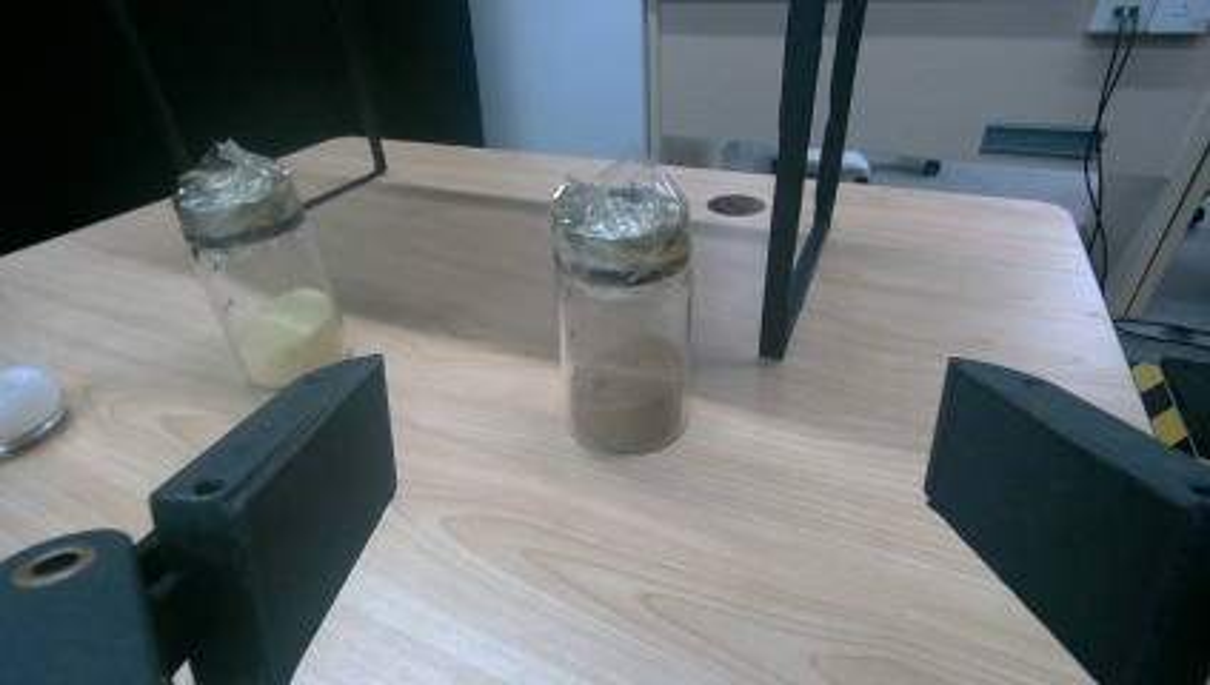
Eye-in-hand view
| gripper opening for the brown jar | 6cm |
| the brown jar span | 14cm |
